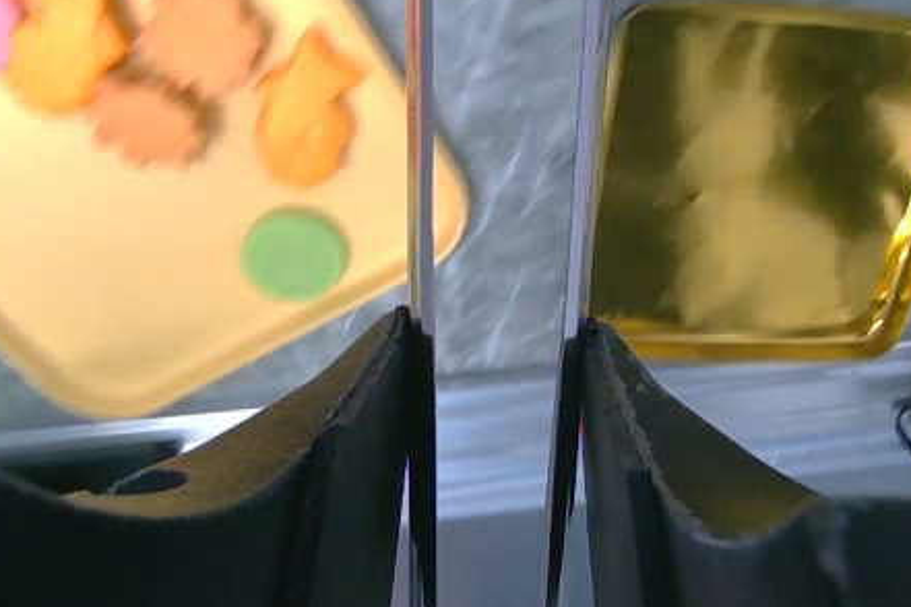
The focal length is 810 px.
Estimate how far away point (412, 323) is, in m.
0.139
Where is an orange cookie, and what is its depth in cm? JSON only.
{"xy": [203, 40], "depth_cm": 30.5}
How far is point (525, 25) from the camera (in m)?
0.335
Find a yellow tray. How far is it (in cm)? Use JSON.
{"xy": [93, 267], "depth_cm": 35.8}
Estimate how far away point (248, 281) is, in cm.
37.0
